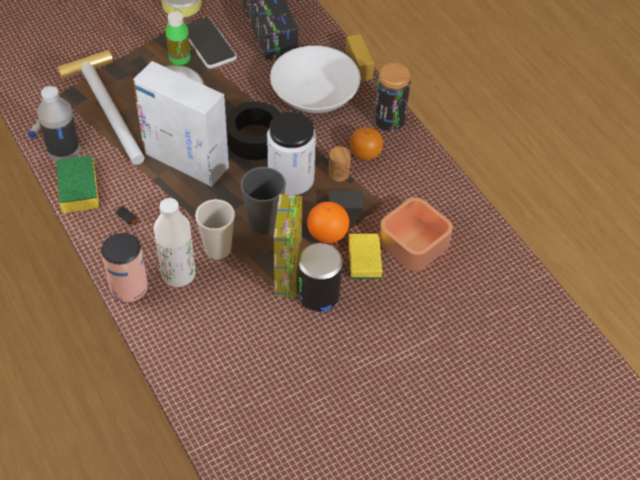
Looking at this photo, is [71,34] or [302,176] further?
[71,34]

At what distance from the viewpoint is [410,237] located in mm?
1955

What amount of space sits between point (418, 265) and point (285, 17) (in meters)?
0.642

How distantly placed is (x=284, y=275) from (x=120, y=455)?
887 mm

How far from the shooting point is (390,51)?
3.319m

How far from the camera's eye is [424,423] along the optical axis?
173.0 cm

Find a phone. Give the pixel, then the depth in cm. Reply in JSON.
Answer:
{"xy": [209, 43], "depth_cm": 224.4}

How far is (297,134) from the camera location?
1.907m

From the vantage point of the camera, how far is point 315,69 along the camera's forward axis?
2.200 metres

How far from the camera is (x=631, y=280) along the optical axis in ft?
9.232

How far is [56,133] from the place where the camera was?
198.2cm

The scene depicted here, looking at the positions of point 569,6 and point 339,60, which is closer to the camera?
point 339,60

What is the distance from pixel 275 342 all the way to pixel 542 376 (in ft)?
1.494

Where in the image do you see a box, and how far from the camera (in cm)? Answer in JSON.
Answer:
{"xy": [182, 123], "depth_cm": 191.9}

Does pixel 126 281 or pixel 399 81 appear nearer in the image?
pixel 126 281

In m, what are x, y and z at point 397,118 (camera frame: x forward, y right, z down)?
(2.084, 0.152, -0.239)

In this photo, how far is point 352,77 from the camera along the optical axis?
2.161 metres

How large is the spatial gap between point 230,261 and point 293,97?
0.424 metres

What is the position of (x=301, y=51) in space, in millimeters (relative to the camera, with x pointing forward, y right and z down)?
(2187, -38, -389)
